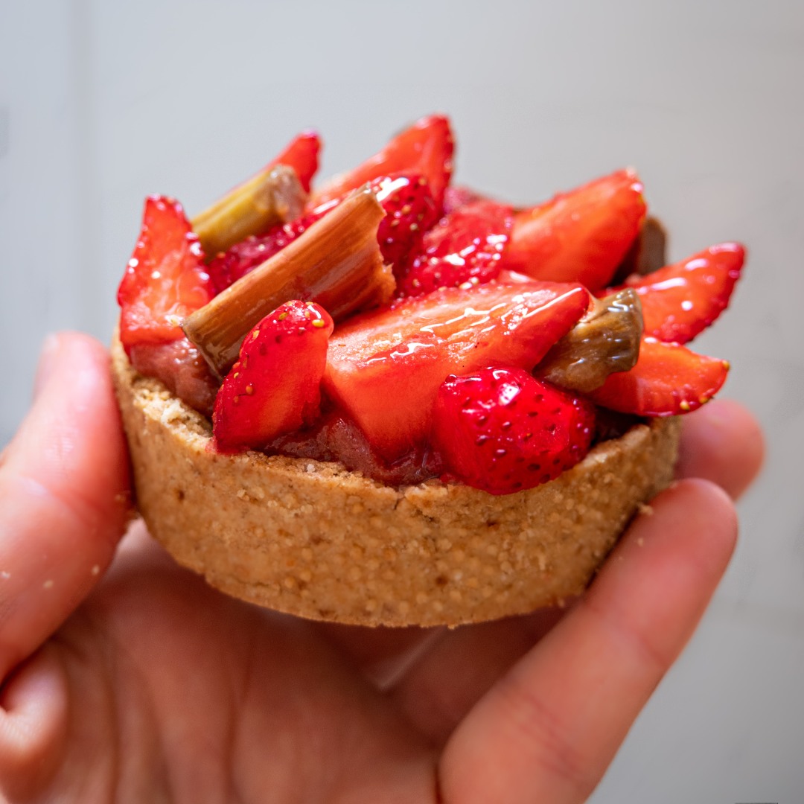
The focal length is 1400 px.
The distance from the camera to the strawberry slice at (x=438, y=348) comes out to 7.3 inches.
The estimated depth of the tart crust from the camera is 7.5 inches.
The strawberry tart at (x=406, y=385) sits 7.2 inches from the camera.
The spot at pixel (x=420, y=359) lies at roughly 7.3 inches from the camera.
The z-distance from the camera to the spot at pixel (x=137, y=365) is 8.1 inches.
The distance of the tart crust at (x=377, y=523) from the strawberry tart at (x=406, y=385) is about 0.8 inches.
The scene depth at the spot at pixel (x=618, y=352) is 7.3 inches.
